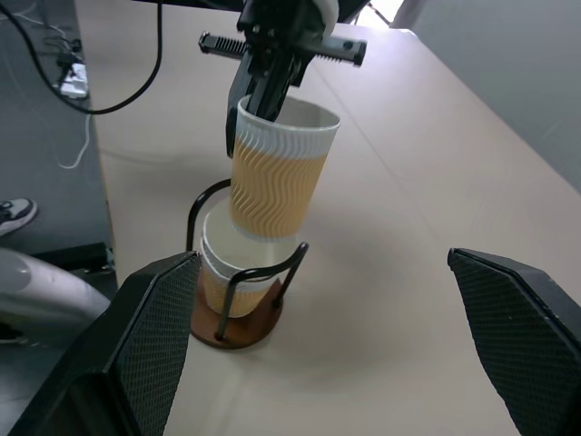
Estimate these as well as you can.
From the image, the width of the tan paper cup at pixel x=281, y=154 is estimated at 5.4 centimeters.
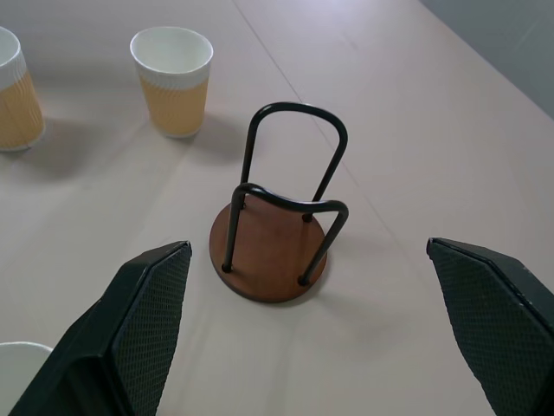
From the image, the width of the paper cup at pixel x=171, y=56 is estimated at 5.9 centimeters.
